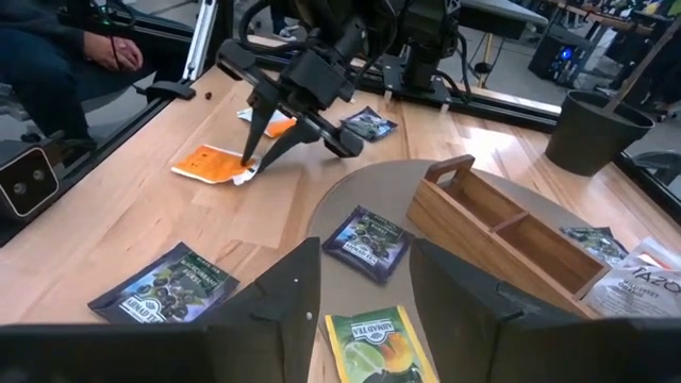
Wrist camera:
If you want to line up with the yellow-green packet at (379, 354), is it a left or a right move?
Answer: right
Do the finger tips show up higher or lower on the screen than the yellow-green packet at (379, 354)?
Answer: higher
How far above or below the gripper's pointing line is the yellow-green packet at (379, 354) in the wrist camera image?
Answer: 13.1 cm down
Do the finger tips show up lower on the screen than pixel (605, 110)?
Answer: yes
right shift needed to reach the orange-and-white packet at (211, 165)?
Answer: no
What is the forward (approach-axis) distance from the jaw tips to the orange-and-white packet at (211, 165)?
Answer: approximately 26.4 cm
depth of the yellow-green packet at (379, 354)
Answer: approximately 23.6 cm
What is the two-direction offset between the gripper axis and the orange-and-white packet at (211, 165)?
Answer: 14.8 cm left, 4.7 cm down
